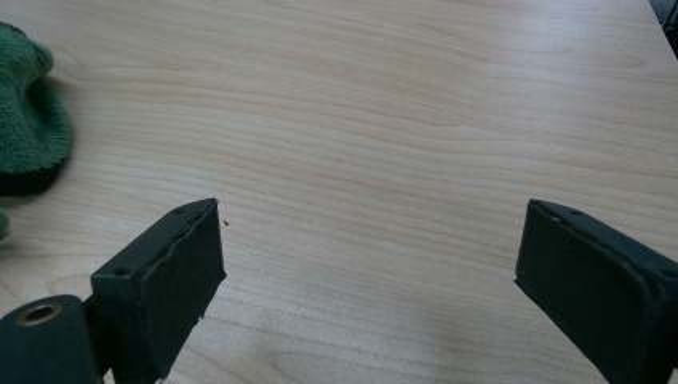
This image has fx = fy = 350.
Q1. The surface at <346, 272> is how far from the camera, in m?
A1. 0.13 m.

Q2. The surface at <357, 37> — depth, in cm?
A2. 23 cm.

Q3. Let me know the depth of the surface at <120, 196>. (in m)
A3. 0.15 m.

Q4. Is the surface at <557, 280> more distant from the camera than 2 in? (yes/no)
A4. Yes.

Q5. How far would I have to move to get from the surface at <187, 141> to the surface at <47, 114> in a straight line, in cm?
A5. 7 cm.

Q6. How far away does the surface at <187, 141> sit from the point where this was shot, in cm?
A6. 17 cm.

